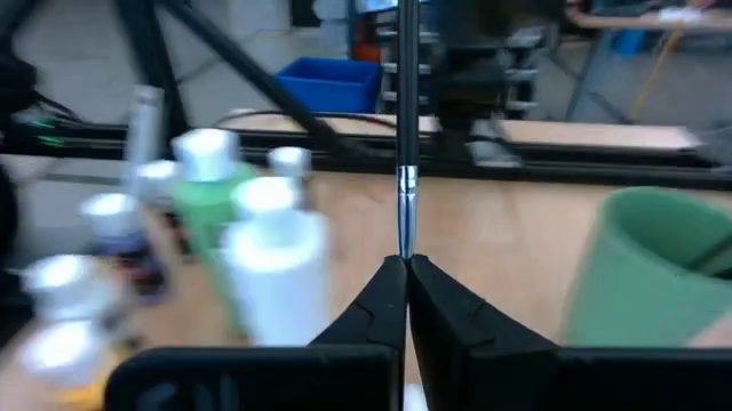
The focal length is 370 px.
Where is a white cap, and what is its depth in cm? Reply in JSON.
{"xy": [207, 147], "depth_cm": 20.6}
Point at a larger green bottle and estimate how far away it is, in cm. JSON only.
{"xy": [214, 171], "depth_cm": 21.1}
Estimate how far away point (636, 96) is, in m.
2.71
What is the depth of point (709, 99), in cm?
266.3
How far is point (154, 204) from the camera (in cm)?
31.0
